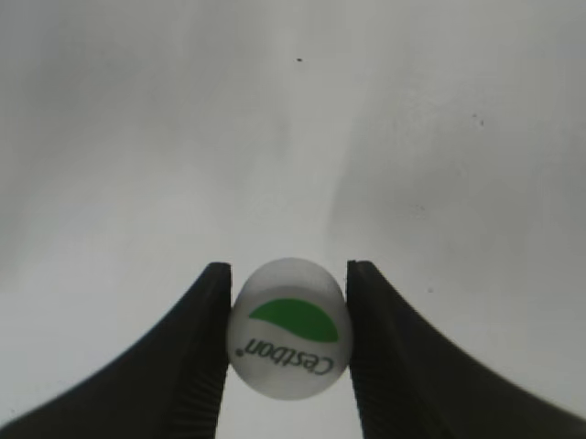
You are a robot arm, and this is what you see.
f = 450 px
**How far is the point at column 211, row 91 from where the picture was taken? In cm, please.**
around 17.3 centimetres

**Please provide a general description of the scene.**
Two dark gripper fingers extend inward from the bottom of the view, with a round white cap bearing a green shape and printed lettering between their tips. Behind them is a plain, pale surface with a few small dark specks and soft shadows.

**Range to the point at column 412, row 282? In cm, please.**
around 18.2 centimetres

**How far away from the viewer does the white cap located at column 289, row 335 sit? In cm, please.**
around 10.0 centimetres

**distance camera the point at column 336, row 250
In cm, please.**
around 18.0 centimetres

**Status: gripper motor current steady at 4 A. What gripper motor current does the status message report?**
The status message reports a gripper motor current of 4 A.

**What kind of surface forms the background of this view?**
A plain, pale grey-white surface

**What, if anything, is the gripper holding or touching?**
The gripper appears to be holding a round white cap, or an object topped by it, between its two dark fingers.

